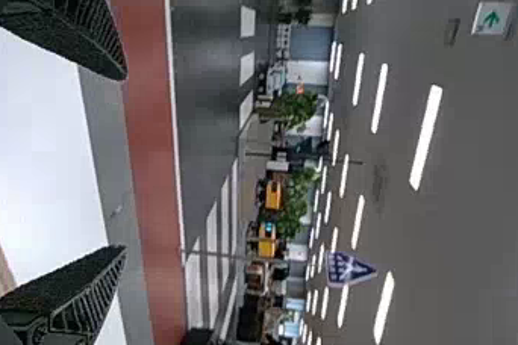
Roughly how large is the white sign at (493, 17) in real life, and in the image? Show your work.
Physical span ≈ 22.7 cm
Edge pixels: (493, 2), (493, 34)
Apparent span = 34 − 2 = 32 px
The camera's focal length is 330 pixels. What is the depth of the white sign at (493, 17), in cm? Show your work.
Distance from the camera = focal length × physical span ÷ apparent span = 330 × 22.7 ÷ 32 = 234.1 cm
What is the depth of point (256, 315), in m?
8.984
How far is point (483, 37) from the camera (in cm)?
286.0
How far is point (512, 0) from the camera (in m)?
2.507
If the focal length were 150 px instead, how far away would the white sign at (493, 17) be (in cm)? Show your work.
Distance from the camera = focal length × physical span ÷ apparent span = 150 × 22.7 ÷ 32 = 106.4 cm
